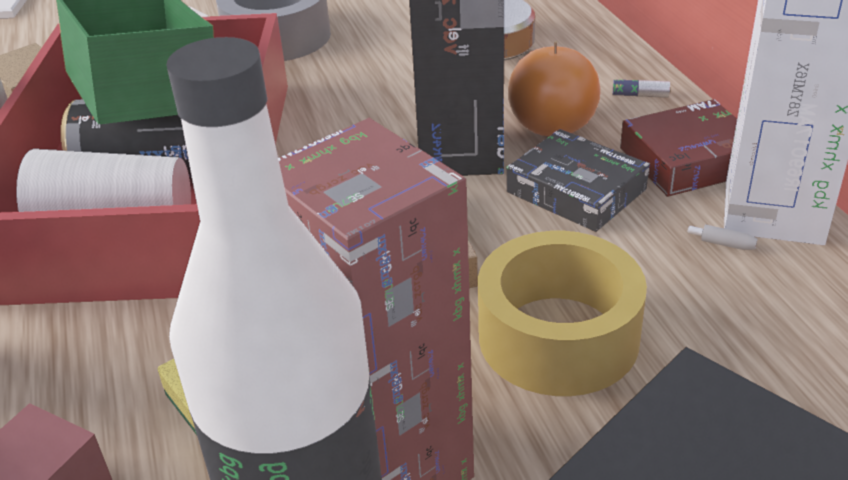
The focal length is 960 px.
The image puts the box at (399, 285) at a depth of 42.4 centimeters.
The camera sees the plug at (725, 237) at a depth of 69.0 centimeters.
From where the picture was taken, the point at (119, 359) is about 63.6 centimeters away.
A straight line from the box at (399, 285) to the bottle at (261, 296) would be 9.2 centimeters long.
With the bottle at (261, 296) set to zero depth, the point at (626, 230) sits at 37.2 centimeters.
